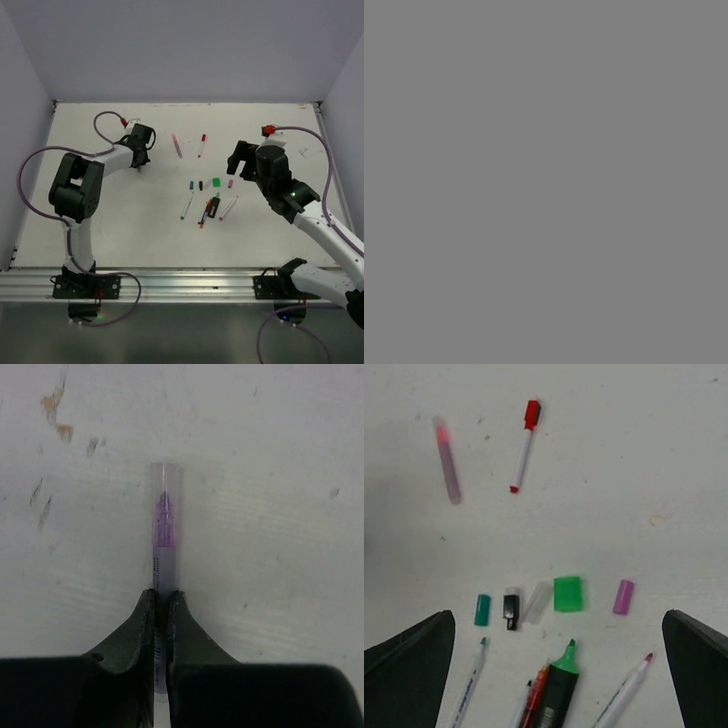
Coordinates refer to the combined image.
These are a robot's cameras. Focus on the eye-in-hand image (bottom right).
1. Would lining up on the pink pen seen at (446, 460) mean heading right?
Nope
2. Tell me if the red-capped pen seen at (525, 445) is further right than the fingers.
Nope
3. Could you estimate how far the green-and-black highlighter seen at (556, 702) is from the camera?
337 mm
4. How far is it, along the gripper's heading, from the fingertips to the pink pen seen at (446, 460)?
289 mm
